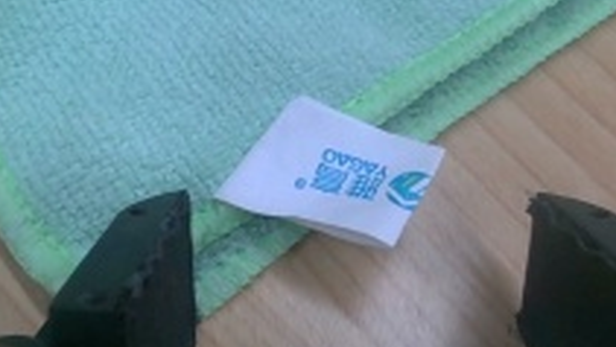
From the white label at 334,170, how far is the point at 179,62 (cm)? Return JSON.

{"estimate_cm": 4.3}

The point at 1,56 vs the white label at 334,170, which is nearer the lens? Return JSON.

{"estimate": "white label at 334,170"}

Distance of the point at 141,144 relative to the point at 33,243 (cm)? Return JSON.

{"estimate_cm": 2.6}

